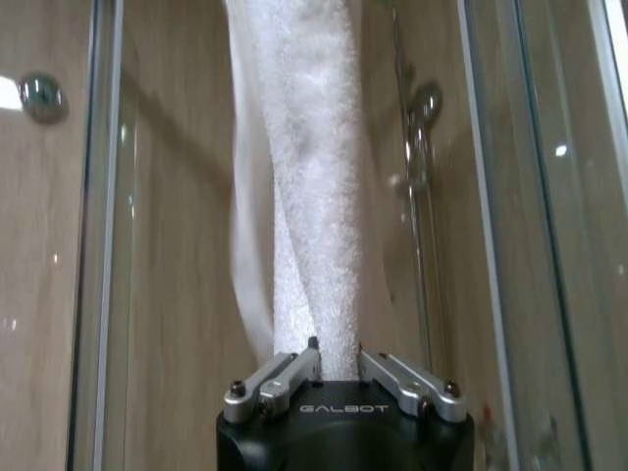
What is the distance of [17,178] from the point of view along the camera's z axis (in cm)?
65.7

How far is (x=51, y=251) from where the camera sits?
663 mm

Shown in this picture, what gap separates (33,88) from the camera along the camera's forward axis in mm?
665

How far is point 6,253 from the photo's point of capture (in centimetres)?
64.1

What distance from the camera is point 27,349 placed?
24.80 inches

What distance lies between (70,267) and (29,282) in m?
0.07

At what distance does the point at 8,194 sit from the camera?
65.0 cm

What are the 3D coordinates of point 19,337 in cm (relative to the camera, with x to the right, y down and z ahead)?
(-59.2, 14.3, 62.6)

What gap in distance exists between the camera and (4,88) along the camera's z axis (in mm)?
655

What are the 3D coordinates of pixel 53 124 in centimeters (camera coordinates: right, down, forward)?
(-56.5, -18.6, 67.3)

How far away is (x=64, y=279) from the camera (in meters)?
0.66

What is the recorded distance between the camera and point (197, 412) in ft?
2.43

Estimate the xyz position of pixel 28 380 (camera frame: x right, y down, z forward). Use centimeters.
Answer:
(-57.3, 20.6, 62.6)
